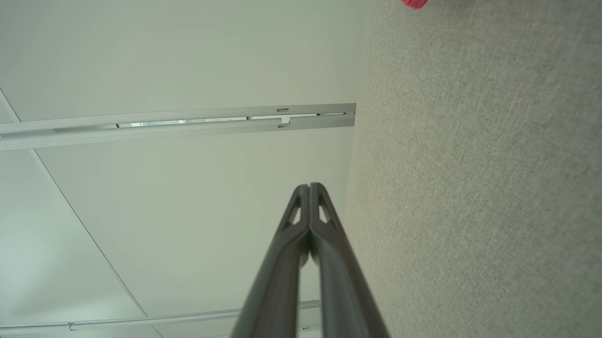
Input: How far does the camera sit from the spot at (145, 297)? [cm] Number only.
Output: 112.3
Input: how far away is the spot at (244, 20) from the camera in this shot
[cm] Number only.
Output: 62.2
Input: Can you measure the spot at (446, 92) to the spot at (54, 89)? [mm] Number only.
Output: 915
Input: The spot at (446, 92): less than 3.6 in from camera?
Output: nope
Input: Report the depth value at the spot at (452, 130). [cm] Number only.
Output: 18.2
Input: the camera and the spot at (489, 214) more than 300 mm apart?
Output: nope
